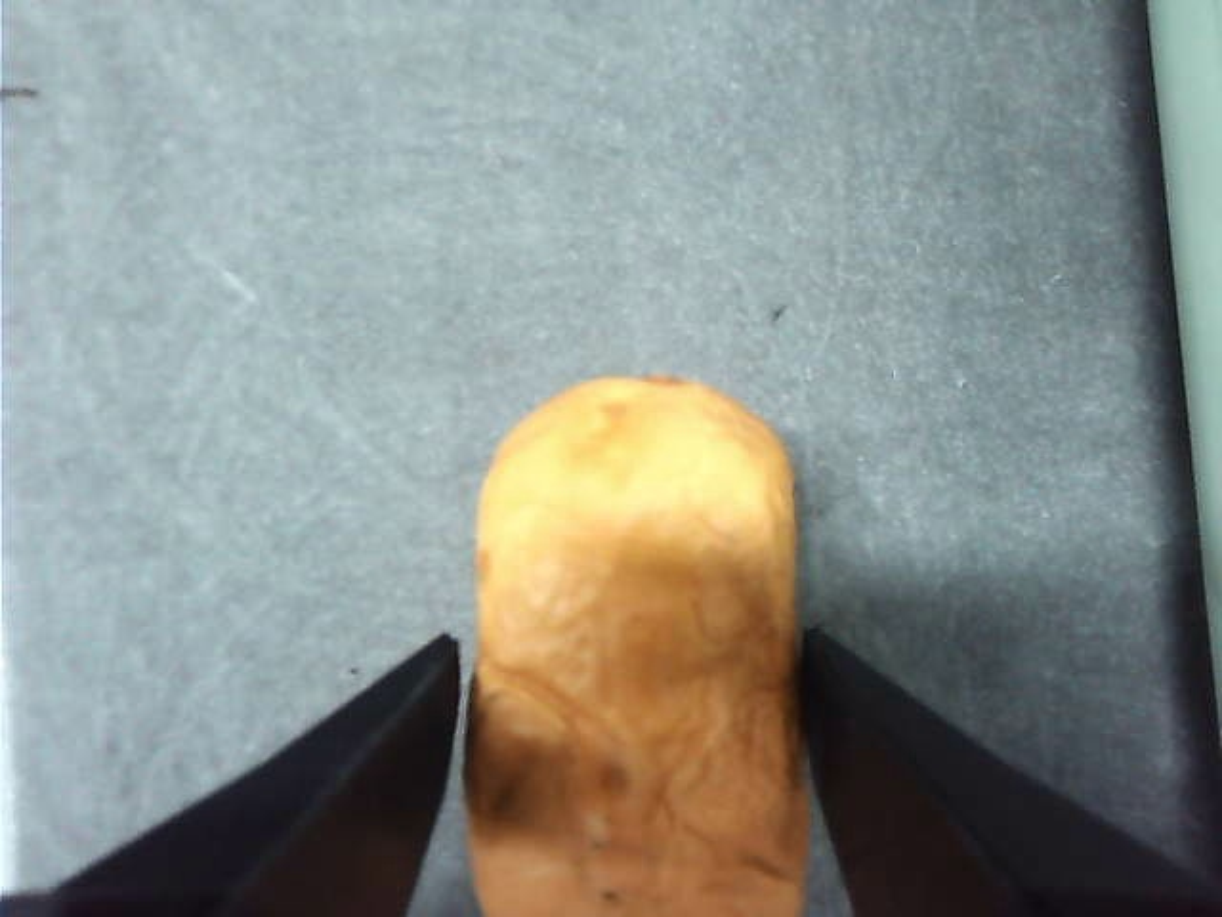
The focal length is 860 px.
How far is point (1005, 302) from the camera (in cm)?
16.7
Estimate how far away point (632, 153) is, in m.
0.16
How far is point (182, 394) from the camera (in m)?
0.15
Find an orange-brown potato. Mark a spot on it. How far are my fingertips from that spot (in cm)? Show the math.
Where the fingertips would meet: at (633, 662), depth ≈ 12.3 cm
Orange-brown potato: at (634, 631), depth ≈ 10.9 cm
Ahead = object depth - fingertip depth = 10.9 - 12.3 = -1.4 cm
Right of the fingertips ≈ 0.0 cm
Down from the fingertips ≈ -0.7 cm
Total distance = √(ahead² + right² + down²) = √((-1.4)² + 0.0² + (-0.7)²) = 1.6 cm
